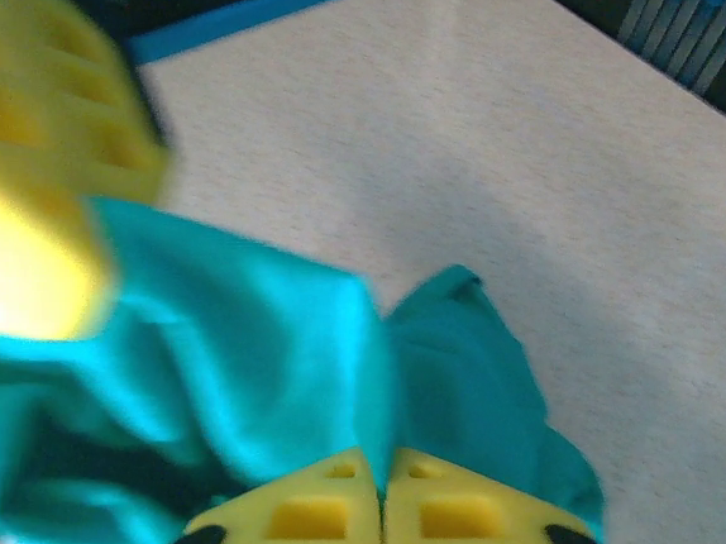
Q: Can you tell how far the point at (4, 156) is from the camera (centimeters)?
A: 6.8 centimeters.
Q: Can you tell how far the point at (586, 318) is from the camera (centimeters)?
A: 38.5 centimeters.
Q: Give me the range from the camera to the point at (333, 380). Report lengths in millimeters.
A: 101 millimeters.
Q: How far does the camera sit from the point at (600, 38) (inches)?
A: 22.9 inches.
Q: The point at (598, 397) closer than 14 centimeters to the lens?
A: No.
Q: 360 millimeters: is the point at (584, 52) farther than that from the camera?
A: Yes.
